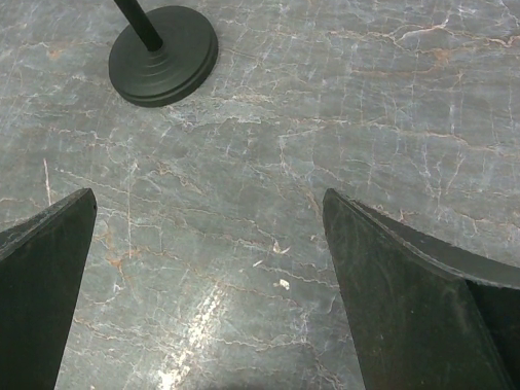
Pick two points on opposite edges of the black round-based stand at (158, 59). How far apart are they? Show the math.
Physical size ~ 10.8 cm
Edges: (116, 89), (210, 24)
Size in the image = sqrt((210 - 116)**2 + (89 - 24)**2) = 114 px
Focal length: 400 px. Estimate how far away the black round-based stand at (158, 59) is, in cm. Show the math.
Depth = focal length * physical size / size in the image = 400 * 10.8 / 114 = 37.9 cm
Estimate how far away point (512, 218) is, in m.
0.251
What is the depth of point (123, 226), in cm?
33.2
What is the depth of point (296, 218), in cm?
29.2
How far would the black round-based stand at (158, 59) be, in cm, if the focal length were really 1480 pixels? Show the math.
Depth = focal length * physical size / size in the image = 1480 * 10.8 / 114 = 140.2 cm
